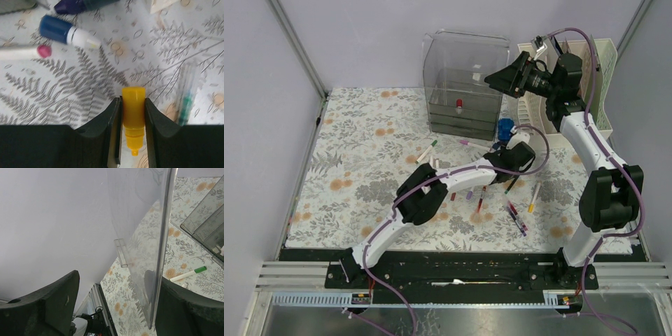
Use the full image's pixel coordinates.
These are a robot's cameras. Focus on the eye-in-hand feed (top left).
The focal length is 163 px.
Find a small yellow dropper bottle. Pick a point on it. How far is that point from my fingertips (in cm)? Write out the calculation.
Where the fingertips would meet: at (133, 99), depth: about 14.9 cm
Small yellow dropper bottle: at (133, 115), depth: about 13.1 cm
Forward = object depth - fingertip depth = 13.1 - 14.9 = -1.8 cm
Right of the fingertips: about 0.0 cm
Down from the fingertips: about 1.1 cm
Total distance = sqrt(forward^2 + right^2 + down^2) = sqrt((-1.8)^2 + 0.0^2 + 1.1^2) = 2.1 cm
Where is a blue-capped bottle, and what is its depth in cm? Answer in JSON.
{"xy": [67, 32], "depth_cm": 13.7}
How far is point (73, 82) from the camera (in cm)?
15.6
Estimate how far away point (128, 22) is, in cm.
15.3
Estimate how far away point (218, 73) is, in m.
0.152
